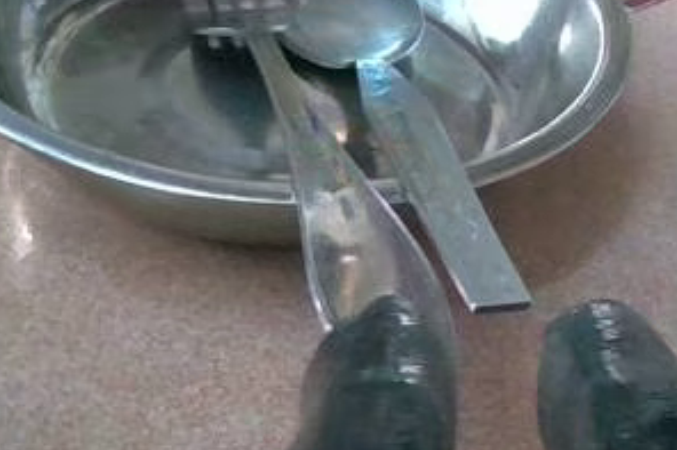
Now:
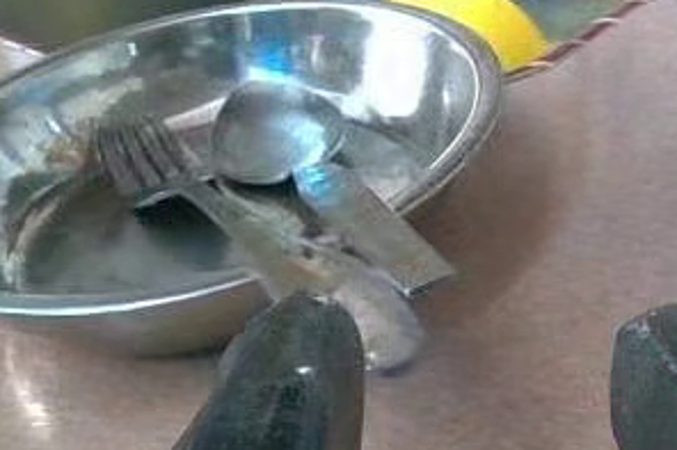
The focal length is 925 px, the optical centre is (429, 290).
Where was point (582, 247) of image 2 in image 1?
[637, 226]
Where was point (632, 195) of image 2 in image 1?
out of view
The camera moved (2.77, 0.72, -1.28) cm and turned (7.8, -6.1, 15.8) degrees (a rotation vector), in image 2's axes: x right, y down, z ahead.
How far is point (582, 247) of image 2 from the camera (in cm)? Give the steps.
In image 1: (637, 226)
Lens distortion: small
Without the rotation = (637, 226) rotated by (-7.8, 6.1, -15.8) degrees = (732, 281)
Parallax in x = 732 - 582 = 150 px
Pixels from centre = 732 - 429 = 303 px
Depth = (focal length * move right - pixels from centre * move ahead) / parallax = (925 * 2.77 - 303 * (-1.28)) / 150 = (2562.25 - (-387.84)) / 150 = 2950.09 / 150 = 19.7 cm
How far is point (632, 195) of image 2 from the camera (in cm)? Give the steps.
In image 1: out of view, so can't triangulate
Depth ~ 20.9 cm
